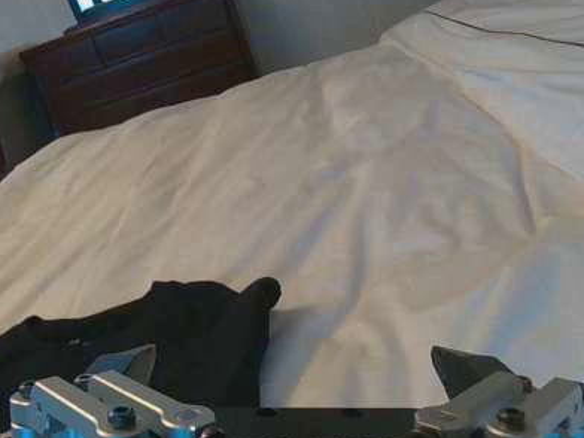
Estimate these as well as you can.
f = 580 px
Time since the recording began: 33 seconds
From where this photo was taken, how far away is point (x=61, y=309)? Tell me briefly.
71.8 centimeters or so.

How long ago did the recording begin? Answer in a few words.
33 seconds ago

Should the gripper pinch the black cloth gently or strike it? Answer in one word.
Gently

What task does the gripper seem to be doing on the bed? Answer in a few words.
Handling or folding dark cloth

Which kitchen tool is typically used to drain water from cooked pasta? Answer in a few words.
A colander

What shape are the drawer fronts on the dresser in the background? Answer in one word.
Rectangular

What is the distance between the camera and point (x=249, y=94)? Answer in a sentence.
It's 146.1 centimeters away.

